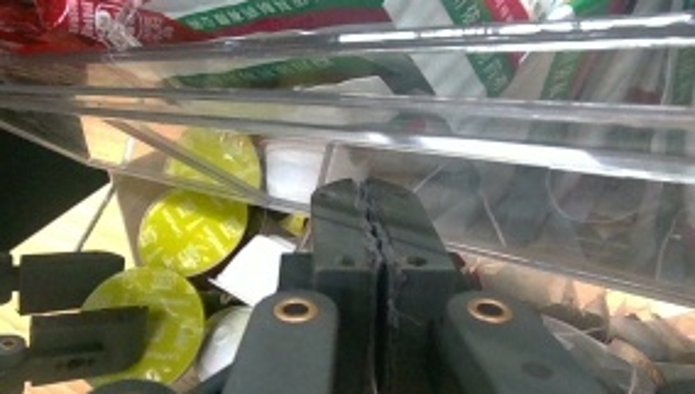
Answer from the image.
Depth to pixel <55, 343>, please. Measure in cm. approximately 16.8 cm
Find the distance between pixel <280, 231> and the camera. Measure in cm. approximately 23.0 cm
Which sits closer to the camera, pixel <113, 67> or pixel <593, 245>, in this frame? pixel <593, 245>
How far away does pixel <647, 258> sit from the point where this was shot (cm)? approximately 9.5 cm
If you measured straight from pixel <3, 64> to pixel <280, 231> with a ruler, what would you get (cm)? approximately 12.0 cm
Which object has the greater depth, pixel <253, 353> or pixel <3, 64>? pixel <3, 64>
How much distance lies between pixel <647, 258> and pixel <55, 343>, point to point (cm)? approximately 16.9 cm
